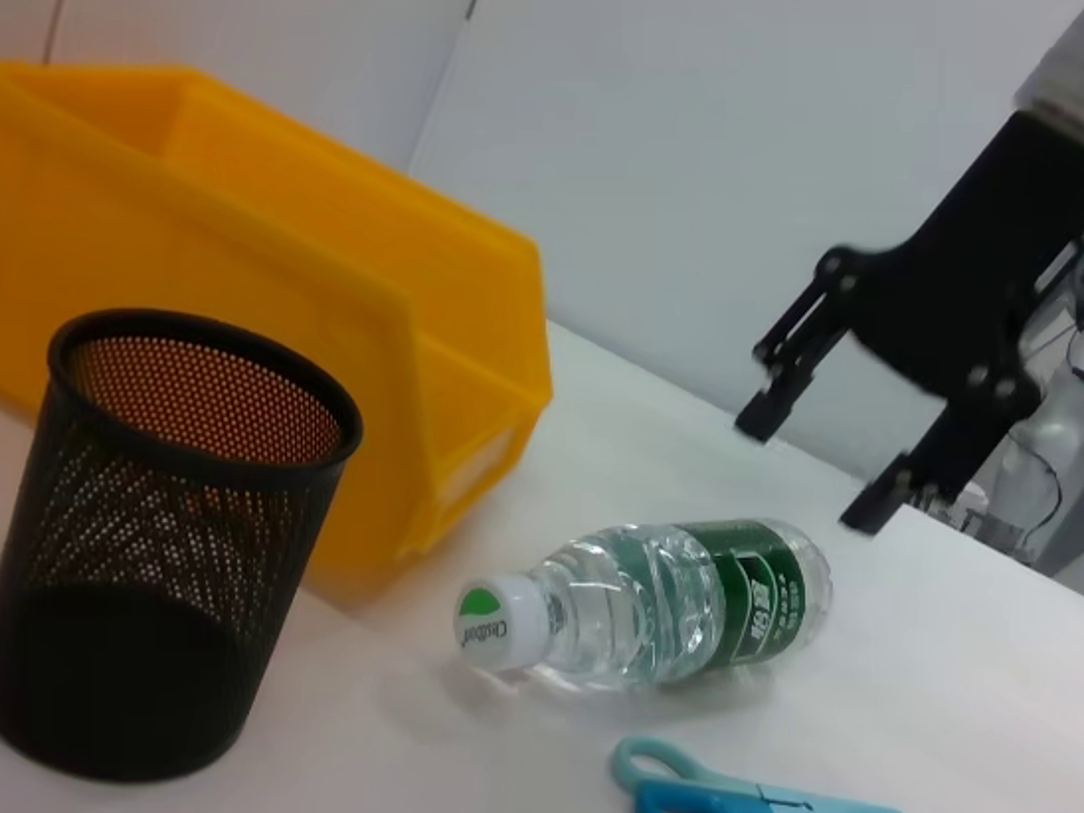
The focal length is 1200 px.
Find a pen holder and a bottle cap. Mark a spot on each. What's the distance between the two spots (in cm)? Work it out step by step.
Pen holder: pixel (159, 582), depth ≈ 30.6 cm
Bottle cap: pixel (501, 612), depth ≈ 39.8 cm
Offset in the image plane ≈ 8.8 cm
Depth offset = 39.8 − 30.6 = 9.2 cm
Straight-line distance = √(offset in the image plane² + depth offset²) = √(8.8² + 9.2²) = 12.7 cm
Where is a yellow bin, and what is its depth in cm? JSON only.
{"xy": [127, 186], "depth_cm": 41.8}
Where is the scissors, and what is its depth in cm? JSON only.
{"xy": [734, 806], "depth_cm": 40.5}
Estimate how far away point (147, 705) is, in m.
0.319
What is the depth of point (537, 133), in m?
0.822
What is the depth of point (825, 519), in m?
0.704
